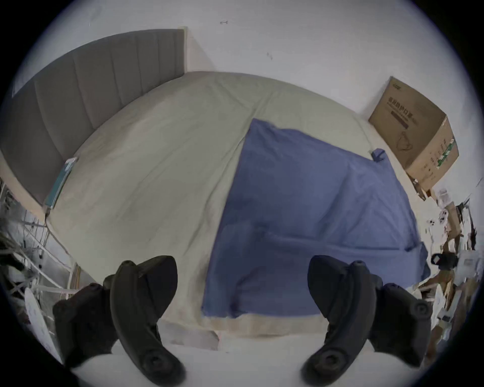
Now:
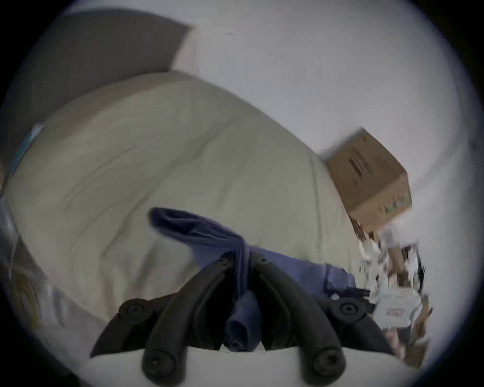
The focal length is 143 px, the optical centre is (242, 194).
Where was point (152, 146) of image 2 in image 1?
[205, 133]
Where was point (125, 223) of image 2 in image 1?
[204, 212]
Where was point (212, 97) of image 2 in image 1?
[239, 82]
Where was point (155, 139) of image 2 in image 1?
[206, 127]
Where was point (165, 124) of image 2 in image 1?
[209, 112]
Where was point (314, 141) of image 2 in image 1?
[351, 100]
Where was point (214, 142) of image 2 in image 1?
[264, 117]
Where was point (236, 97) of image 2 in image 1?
[261, 77]
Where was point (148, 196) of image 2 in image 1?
[222, 179]
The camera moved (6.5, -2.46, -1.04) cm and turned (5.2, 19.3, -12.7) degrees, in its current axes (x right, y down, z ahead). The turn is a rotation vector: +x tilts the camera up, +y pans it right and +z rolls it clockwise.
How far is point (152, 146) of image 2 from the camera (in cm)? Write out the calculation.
Match in image 1: (205, 133)
Lens distortion: too large to triangulate
Depth by eye ~ 29.3 cm
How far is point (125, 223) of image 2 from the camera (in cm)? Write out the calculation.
Match in image 1: (204, 212)
Lens distortion: too large to triangulate
Depth by eye ~ 18.2 cm
